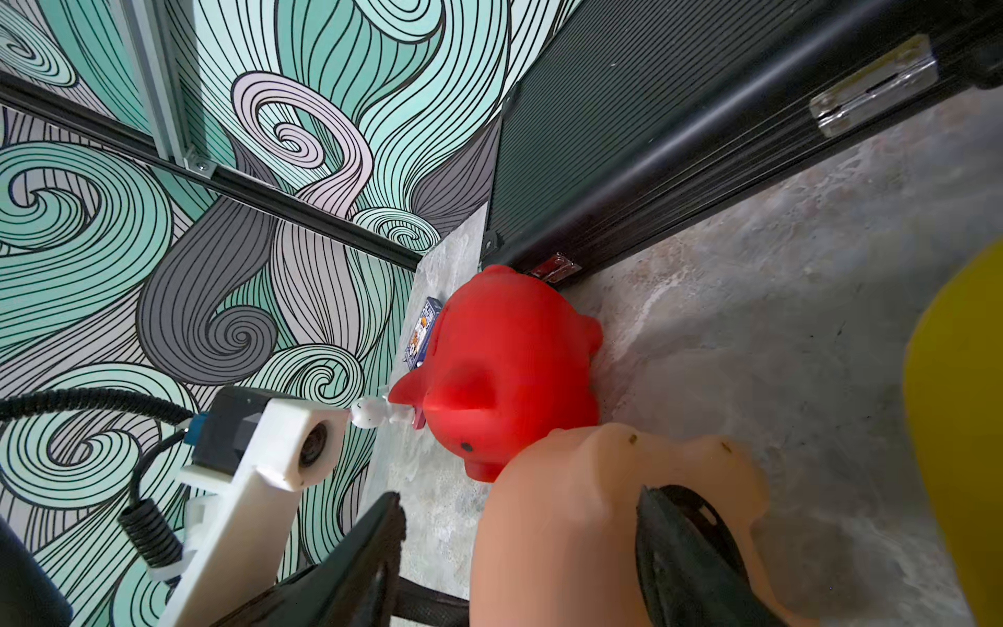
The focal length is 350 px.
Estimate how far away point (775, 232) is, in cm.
17.1
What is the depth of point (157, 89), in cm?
43.8
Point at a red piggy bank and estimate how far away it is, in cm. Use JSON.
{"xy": [499, 384], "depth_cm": 18.0}
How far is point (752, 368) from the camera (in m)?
0.161
